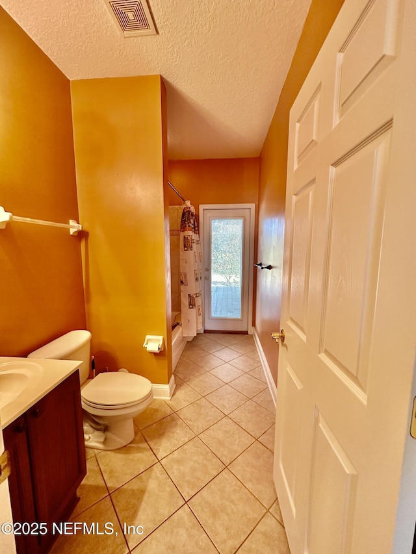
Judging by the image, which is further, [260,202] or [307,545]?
[260,202]

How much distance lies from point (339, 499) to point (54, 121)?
2487 mm

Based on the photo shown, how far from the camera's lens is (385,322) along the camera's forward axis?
0.43m

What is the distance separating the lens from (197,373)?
2.35 metres

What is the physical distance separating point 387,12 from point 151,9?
4.55 feet

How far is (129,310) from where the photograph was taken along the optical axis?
1.88m

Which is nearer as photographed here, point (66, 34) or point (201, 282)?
point (66, 34)

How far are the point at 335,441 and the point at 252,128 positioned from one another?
2.71 meters

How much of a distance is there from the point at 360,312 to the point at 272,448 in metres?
1.46

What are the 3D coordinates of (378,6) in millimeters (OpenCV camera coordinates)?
(360, -571, 448)

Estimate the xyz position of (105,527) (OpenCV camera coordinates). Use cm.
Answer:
(-50, 123, 105)

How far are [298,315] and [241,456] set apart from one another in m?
1.16

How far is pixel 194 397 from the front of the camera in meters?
1.97

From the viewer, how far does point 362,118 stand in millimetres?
501

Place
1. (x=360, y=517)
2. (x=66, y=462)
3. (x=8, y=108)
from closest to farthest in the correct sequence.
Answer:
1. (x=360, y=517)
2. (x=66, y=462)
3. (x=8, y=108)

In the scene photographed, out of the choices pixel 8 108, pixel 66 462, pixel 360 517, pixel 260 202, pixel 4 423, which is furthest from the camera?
pixel 260 202

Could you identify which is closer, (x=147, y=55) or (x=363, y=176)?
(x=363, y=176)

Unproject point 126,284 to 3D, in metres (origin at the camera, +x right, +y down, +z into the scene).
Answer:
(-0.71, 0.07, 1.85)

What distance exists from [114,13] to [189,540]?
2.74 meters

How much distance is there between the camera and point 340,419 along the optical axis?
1.90ft

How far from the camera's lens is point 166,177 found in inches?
72.4

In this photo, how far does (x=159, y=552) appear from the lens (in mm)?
957

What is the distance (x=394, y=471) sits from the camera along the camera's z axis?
0.39 m
